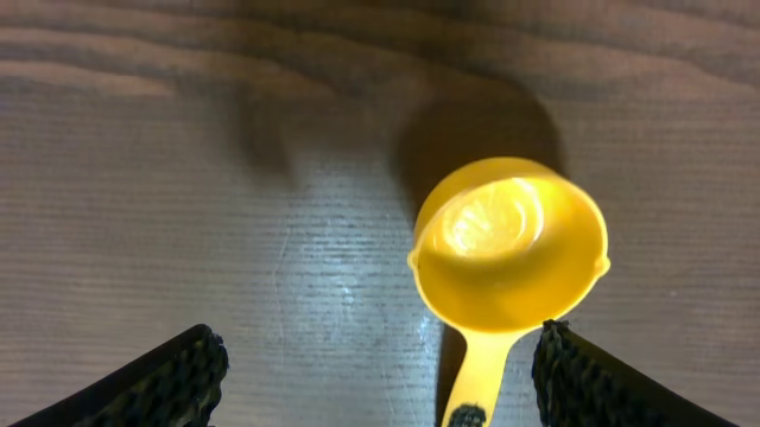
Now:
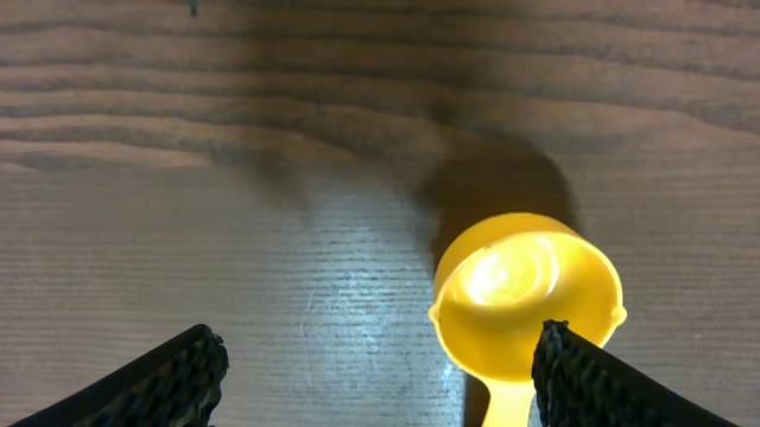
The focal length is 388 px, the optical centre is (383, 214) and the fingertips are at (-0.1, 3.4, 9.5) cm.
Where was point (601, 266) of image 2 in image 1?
[589, 215]
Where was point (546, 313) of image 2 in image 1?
[529, 265]
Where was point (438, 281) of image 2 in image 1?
[418, 229]
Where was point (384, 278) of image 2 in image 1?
[362, 225]
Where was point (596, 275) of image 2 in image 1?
[582, 225]
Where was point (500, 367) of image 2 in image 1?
[479, 318]
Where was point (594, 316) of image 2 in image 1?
[576, 267]
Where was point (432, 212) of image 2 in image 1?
[414, 156]
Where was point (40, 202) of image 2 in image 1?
out of view
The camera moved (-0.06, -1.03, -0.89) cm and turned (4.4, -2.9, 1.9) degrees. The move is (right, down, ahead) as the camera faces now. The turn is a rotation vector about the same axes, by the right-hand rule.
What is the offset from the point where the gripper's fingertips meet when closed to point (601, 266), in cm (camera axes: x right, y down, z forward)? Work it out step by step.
Same point in image 1: (589, 215)
Lens distortion: small
Corrected for the turn = (589, 215) rotated by (-4.4, 2.9, -1.9) degrees = (616, 238)
Disparity in y = 238 - 266 = -28 px
Pixels from centre = 238 - 214 = 24 px
Depth = (focal length · move down - pixels from centre · move ahead) / disparity = (388 · (-1.03) - 24 · (-0.89)) / (-28) = (-399.64 - (-21.36)) / (-28) = -378.28 / (-28) = 13.5 cm
Right of the camera = (x - centre x) · depth / focal length = (601 - 383) · 13.5 / 388 = 7.6 cm
Down from the camera = (y - centre y) · depth / focal length = (266 - 214) · 13.5 / 388 = 1.8 cm
From the fingertips = (right, down, depth) - fingertips = (7.6, 1.8, 13.5) - (-0.1, 3.4, 9.5) = (7.7, -1.6, 4.0) cm
Between the fingers? no
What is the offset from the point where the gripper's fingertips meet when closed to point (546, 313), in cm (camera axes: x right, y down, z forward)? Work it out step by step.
Same point in image 1: (529, 265)
Lens distortion: small
Corrected for the turn = (529, 265) rotated by (-4.4, 2.9, -1.9) degrees = (556, 292)
Disparity in y = 292 - 313 = -21 px
Pixels from centre = 292 - 214 = 78 px
Depth = (focal length · move down - pixels from centre · move ahead) / disparity = (388 · (-1.03) - 78 · (-0.89)) / (-21) = (-399.64 - (-69.42)) / (-21) = -330.22 / (-21) = 15.7 cm
Right of the camera = (x - centre x) · depth / focal length = (546 - 383) · 15.7 / 388 = 6.6 cm
Down from the camera = (y - centre y) · depth / focal length = (313 - 214) · 15.7 / 388 = 4.0 cm
From the fingertips = (right, down, depth) - fingertips = (6.6, 4.0, 15.7) - (-0.1, 3.4, 9.5) = (6.7, 0.6, 6.2) cm
Between the fingers? no
